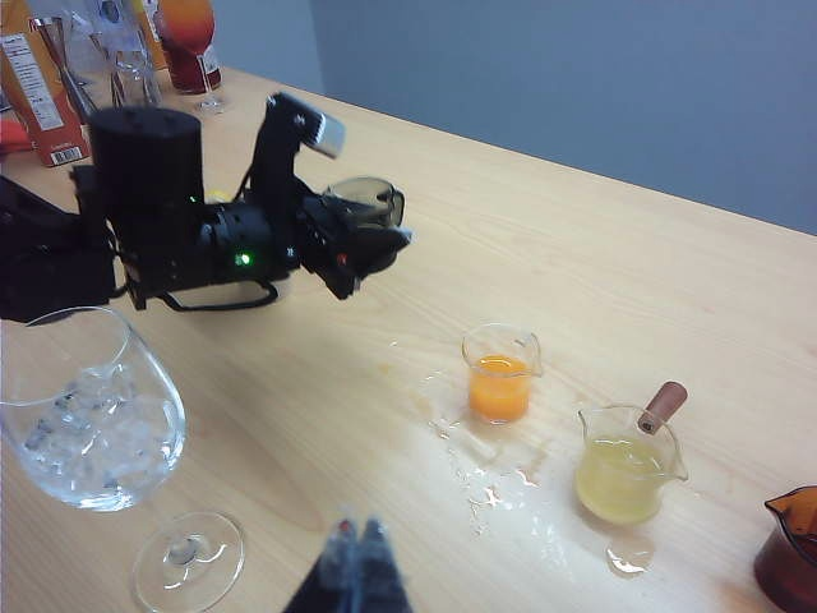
* **width of the measuring cup seen at (628, 462):** 3.1 inches.
* **the measuring cup seen at (628, 462) z distance from camera:** 16.4 inches.
